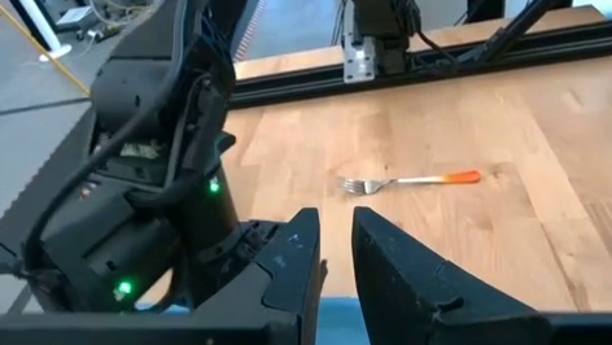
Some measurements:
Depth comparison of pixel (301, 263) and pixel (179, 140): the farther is pixel (179, 140).
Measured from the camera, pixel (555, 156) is 49.4cm away.
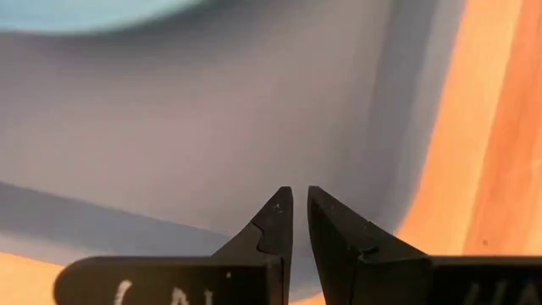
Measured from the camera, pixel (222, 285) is 3.6cm away.
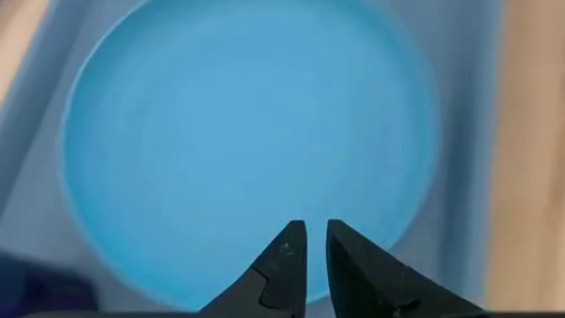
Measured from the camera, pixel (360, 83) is 27.7cm away.
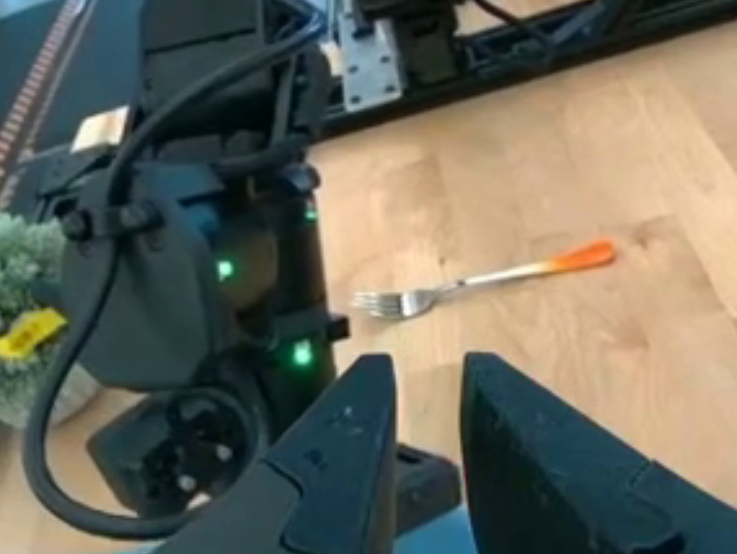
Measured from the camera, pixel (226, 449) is 33.0cm away.
